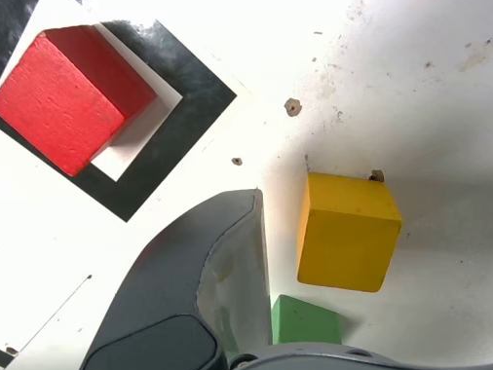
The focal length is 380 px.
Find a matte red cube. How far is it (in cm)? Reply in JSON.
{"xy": [71, 93], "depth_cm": 14.2}
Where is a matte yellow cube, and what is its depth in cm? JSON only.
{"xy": [351, 218], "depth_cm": 16.1}
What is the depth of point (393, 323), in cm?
24.2
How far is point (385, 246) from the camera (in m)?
0.166
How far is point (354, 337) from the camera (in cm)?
25.1
